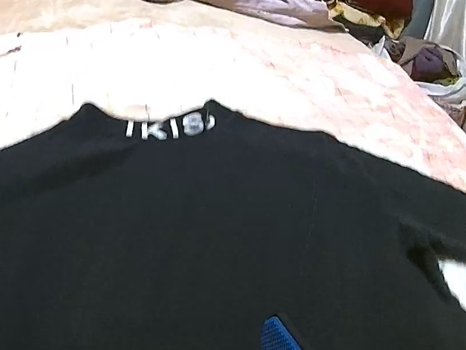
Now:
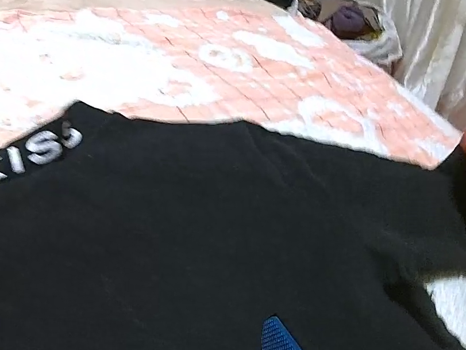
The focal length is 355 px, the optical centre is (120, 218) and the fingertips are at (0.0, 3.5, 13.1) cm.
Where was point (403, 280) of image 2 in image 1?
[425, 264]
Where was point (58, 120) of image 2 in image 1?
[202, 108]
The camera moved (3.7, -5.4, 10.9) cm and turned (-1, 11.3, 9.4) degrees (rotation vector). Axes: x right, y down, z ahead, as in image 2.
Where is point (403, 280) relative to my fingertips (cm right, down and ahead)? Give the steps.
Same point in image 1: (425, 264)
Lens distortion: too large to triangulate
Depth ≈ 16.3 cm
Right of the camera ≈ 17.4 cm
Down from the camera ≈ 3.7 cm
From the fingertips = (right, down, depth) − fingertips = (17.4, 3.7, 16.3) − (0.0, 3.5, 13.1) = (17.4, 0.2, 3.2) cm
Between the fingers? no
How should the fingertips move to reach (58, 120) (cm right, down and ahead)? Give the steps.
Same point in image 1: (202, 108)
Lens distortion: too large to triangulate
Depth ≈ 23.1 cm
Right of the camera ≈ -4.2 cm
Down from the camera ≈ -6.7 cm
From the fingertips = (right, down, depth) − fingertips = (-4.2, -6.7, 23.1) − (0.0, 3.5, 13.1) = (-4.2, -10.2, 10.0) cm
Between the fingers? no
